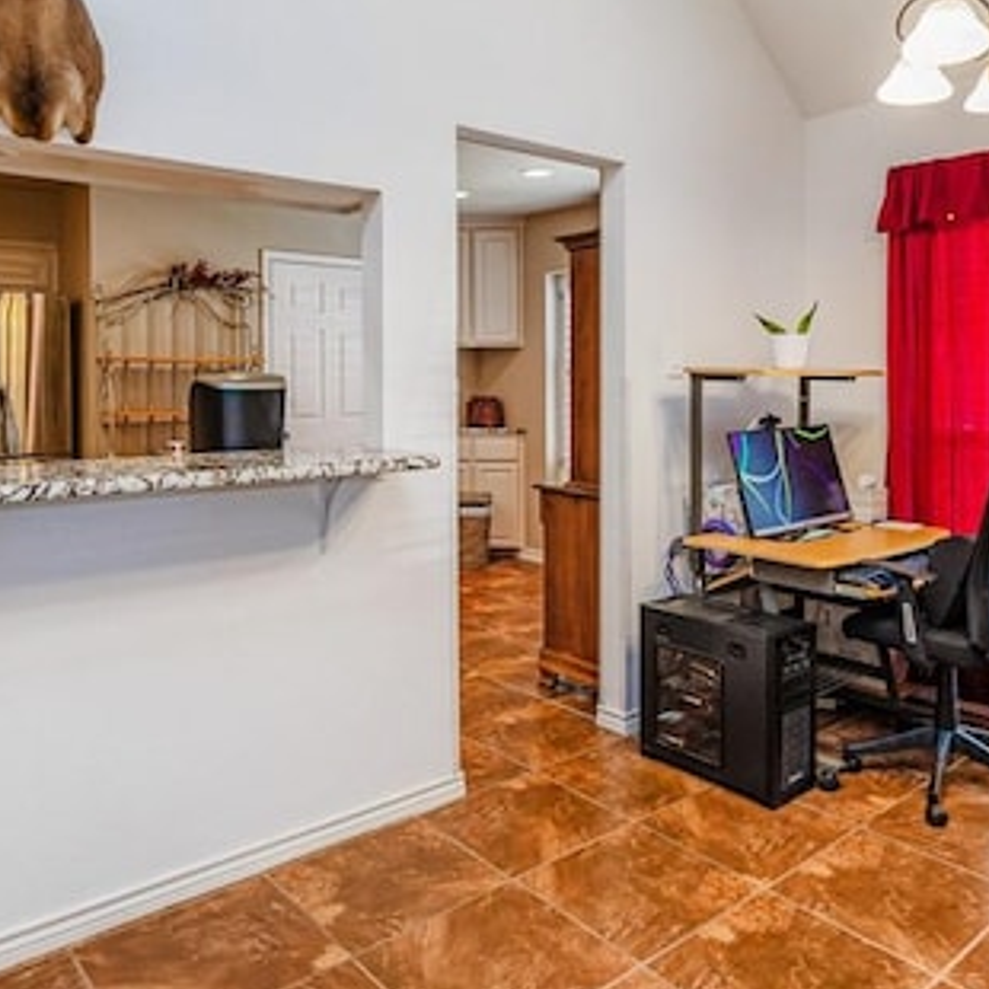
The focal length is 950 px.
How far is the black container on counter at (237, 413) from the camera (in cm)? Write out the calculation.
Edge pixels: (187, 413), (286, 413)
Physical size ≈ 30.6 cm
Size in pixels = 286 − 187 = 99 px
Distance from the camera = focal length × physical size ÷ size in pixels = 950 × 30.6 ÷ 99 = 293.6 cm
